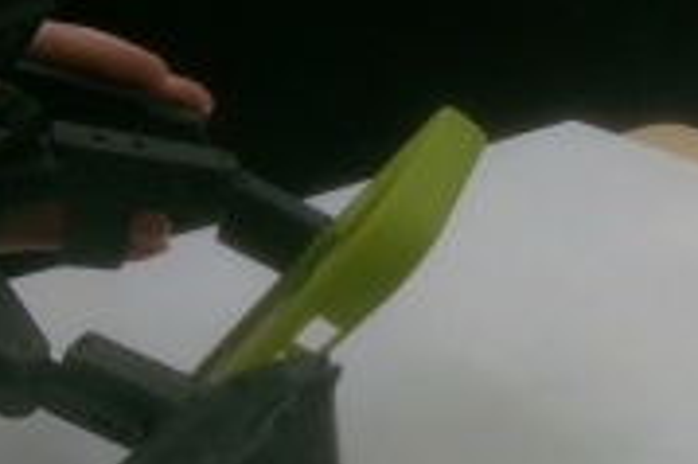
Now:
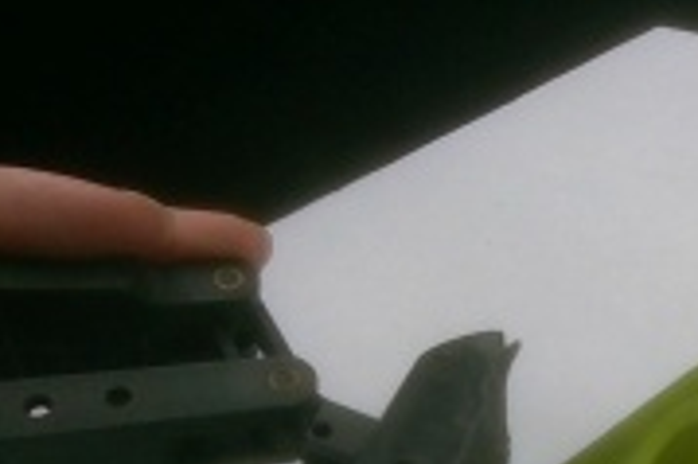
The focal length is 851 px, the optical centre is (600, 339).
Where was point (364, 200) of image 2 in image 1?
hidden
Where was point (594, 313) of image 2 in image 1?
[491, 328]
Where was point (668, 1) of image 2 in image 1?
[586, 107]
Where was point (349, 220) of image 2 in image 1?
hidden
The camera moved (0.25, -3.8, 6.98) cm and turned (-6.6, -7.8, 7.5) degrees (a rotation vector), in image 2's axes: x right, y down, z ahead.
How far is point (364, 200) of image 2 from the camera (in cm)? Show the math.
In image 1: hidden, so can't triangulate
Estimated depth ≈ 46.7 cm
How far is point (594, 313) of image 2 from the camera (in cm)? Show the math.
In image 1: (491, 328)
Lens distortion: small
Corrected for the turn = (491, 328) rotated by (6.6, 7.8, -7.5) degrees = (600, 237)
Parallax in y = 237 − 313 = -76 px
Pixels from centre = 237 − 339 = -102 px
Depth = (focal length × move down − pixels from centre × move ahead) / parallax = (851 × (-3.8) − (-102) × 6.98) / (-76) = (-3233.8 − (-711.96)) / (-76) = -2521.84 / (-76) = 33.2 cm
